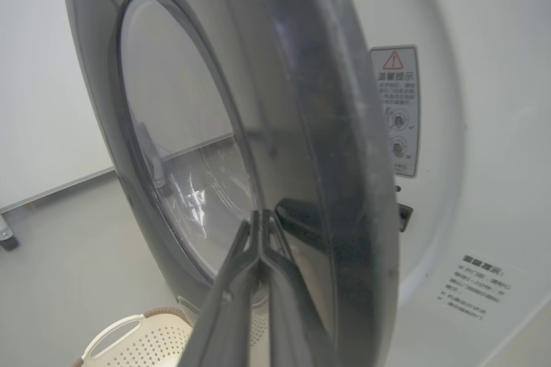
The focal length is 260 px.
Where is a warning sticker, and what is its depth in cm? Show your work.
Location: (394, 60)
Endpoints: (392, 47), (404, 174)
Size in pixels = sqrt((404 - 392)^2 + (174 - 47)^2) = 128 px
True size ≈ 7.9 cm
Depth = focal length * true size / size in pixels = 260 * 7.9 / 128 = 16.0 cm
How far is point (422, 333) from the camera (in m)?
0.188
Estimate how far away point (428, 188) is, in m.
0.163
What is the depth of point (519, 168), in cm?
12.1
